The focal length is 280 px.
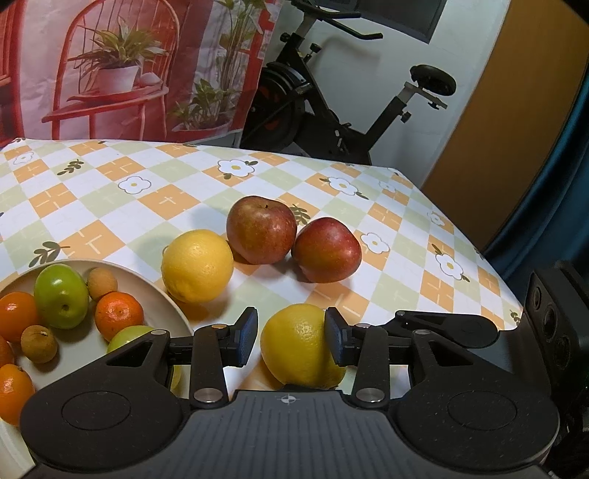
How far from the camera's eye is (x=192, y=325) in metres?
0.200

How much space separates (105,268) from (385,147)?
4.723ft

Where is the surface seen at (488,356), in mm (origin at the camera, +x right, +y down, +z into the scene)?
(134, 72, 139)

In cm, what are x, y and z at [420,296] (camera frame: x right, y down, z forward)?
(15.9, 5.7, 30.5)

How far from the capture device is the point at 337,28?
1.129 m

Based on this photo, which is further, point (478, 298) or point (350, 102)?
point (350, 102)

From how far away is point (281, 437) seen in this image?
0.048m

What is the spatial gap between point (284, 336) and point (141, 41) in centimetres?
88.8

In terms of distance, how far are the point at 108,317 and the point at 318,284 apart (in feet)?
0.634

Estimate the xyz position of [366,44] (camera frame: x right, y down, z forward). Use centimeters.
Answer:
(40.4, -107.0, 110.6)

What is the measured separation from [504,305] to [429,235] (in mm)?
181

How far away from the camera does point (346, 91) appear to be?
128.6cm

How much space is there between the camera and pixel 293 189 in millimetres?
398

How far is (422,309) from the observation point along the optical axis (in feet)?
0.947

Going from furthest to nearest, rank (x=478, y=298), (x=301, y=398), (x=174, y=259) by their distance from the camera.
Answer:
1. (x=478, y=298)
2. (x=174, y=259)
3. (x=301, y=398)

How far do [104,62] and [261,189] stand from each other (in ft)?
2.158

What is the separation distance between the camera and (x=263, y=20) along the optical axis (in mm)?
867

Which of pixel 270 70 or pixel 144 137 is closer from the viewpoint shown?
pixel 144 137

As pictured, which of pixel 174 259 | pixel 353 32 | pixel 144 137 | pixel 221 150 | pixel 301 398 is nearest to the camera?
pixel 301 398

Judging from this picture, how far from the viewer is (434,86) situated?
836mm

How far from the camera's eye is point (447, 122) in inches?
43.56

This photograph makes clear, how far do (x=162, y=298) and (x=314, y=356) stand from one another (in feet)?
0.366
